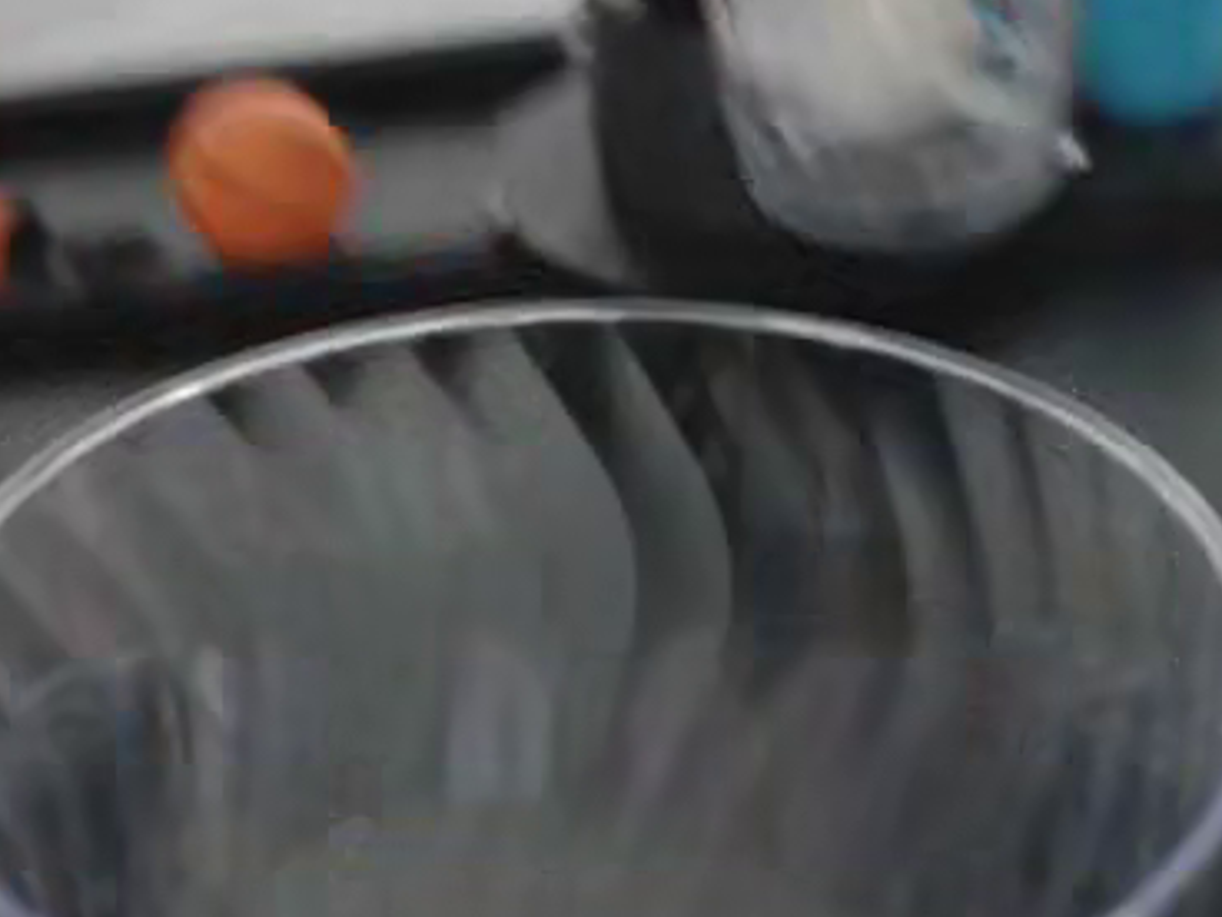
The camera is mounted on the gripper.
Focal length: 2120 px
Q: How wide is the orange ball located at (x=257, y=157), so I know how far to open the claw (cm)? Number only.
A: 6.5
